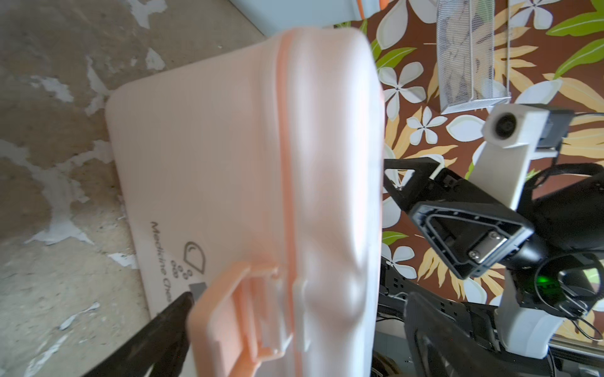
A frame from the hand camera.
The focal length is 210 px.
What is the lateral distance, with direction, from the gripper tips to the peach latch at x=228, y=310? About 25 mm to the left.
